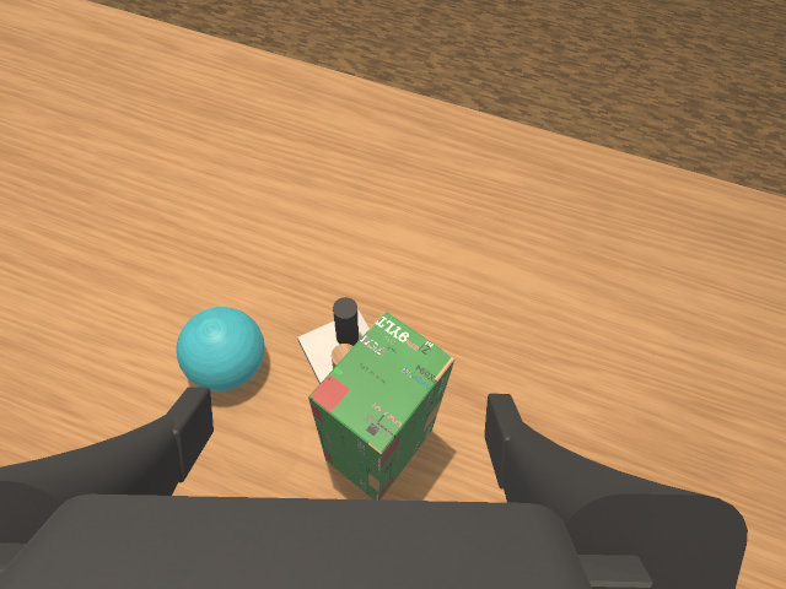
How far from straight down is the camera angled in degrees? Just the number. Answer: 31
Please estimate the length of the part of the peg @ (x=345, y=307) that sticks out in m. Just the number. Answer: 0.050
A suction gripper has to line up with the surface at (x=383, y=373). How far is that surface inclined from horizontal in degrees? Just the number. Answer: 0
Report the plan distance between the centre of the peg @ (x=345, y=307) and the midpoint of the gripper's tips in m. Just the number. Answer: 0.163
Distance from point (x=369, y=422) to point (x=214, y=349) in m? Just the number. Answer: 0.159
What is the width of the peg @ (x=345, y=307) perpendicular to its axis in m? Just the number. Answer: 0.019
